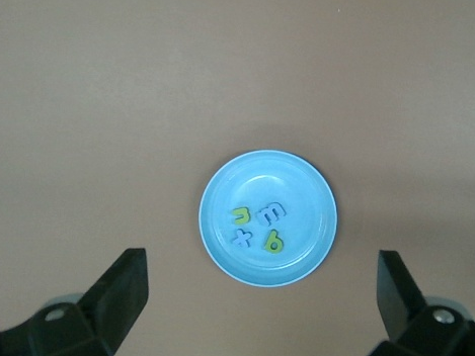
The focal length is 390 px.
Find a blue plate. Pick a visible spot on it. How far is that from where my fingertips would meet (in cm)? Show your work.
Where the fingertips would meet: pixel (262, 272), depth ≈ 16.4 cm
Blue plate: pixel (221, 243), depth ≈ 58.4 cm
Forward = object depth − fingertip depth = 58.4 − 16.4 = 42.0 cm
Right of the fingertips ≈ -8.7 cm
Down from the fingertips ≈ 11.5 cm
Distance = √(forward² + right² + down²) = √(42.0² + (-8.7)² + 11.5²) = 44.4 cm
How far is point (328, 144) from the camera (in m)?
0.594
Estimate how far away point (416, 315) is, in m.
0.110
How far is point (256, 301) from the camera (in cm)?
59.1
